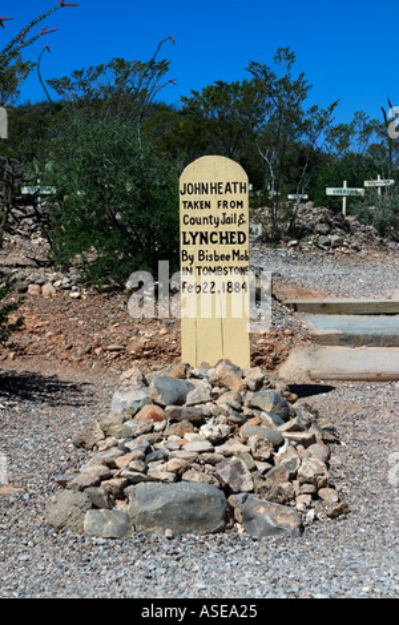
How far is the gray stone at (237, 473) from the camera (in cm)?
428.9
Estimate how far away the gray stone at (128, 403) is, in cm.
524.8
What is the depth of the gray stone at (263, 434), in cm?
473.4
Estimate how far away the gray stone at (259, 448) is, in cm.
455.1
